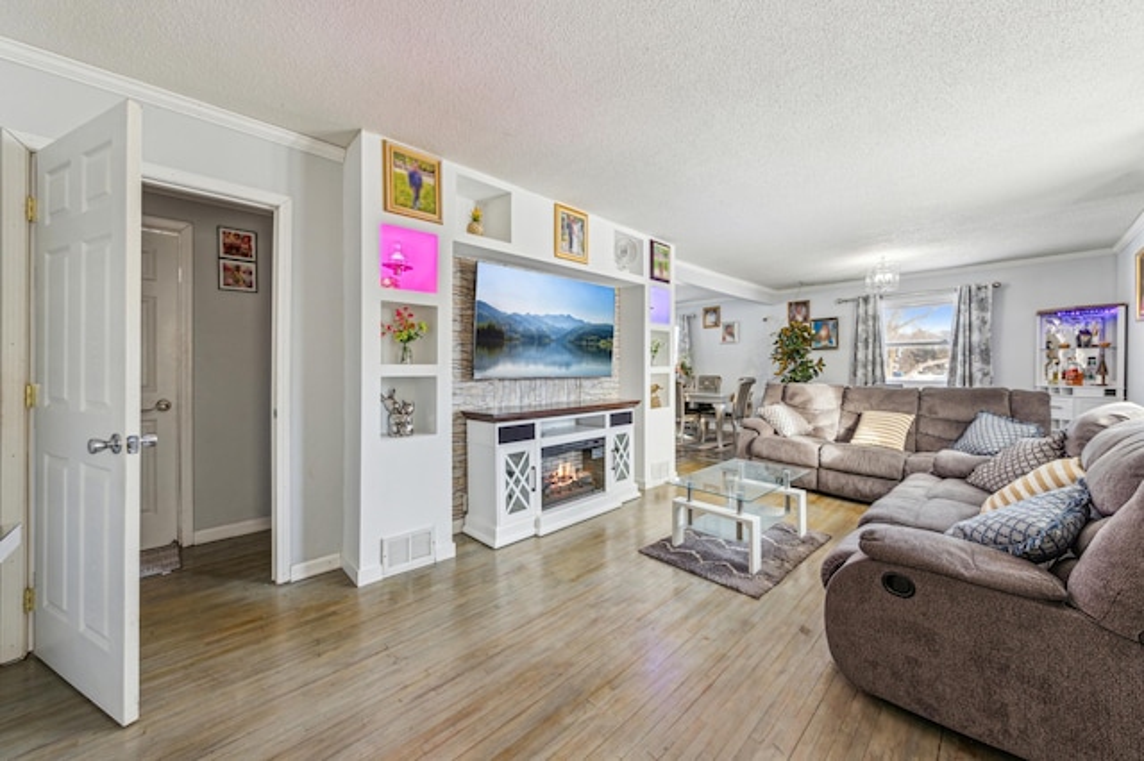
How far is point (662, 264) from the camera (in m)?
4.500
